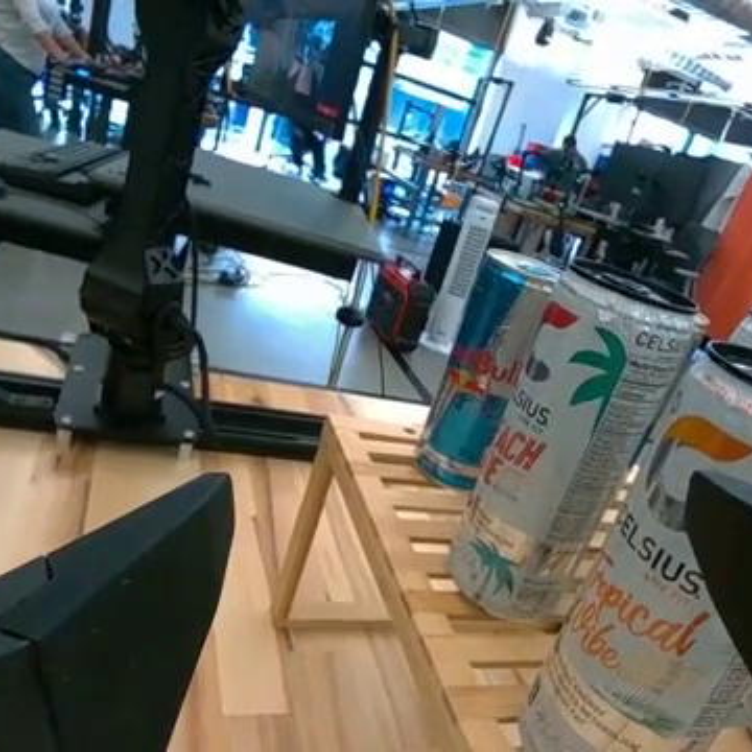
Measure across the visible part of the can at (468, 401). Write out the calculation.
Physical size ~ 13.7 cm
Edges: (437, 482), (524, 258)
Size in the image = sqrt((524 - 437)**2 + (482 - 258)**2) = 240 px
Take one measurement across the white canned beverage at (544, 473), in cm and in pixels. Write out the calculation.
Physical size ~ 15.6 cm
Edges: (480, 603), (641, 282)
Size in the image = sqrt((641 - 480)**2 + (603 - 282)**2) = 359 px
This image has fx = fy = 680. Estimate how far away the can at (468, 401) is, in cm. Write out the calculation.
Depth = focal length * physical size / size in the image = 680 * 13.7 / 240 = 38.8 cm
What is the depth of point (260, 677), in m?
0.447
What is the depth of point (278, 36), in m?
1.215
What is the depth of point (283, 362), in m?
3.045
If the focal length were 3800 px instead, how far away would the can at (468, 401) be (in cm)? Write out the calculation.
Depth = focal length * physical size / size in the image = 3800 * 13.7 / 240 = 216.9 cm
